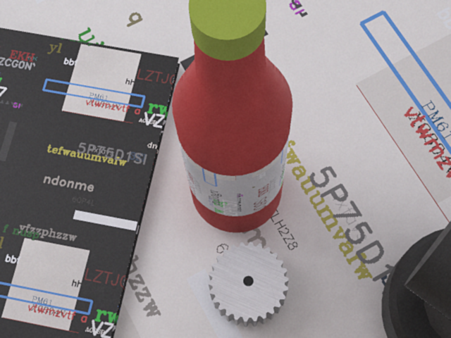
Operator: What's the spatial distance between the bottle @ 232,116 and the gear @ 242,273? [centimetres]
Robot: 15.0cm
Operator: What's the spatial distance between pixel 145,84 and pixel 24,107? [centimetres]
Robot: 8.3cm
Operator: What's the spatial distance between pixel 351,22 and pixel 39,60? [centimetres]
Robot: 22.1cm
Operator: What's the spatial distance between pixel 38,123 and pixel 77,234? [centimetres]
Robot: 8.4cm
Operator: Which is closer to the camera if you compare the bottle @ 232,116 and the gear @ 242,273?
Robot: the bottle
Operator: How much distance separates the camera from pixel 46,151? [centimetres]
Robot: 52.0cm
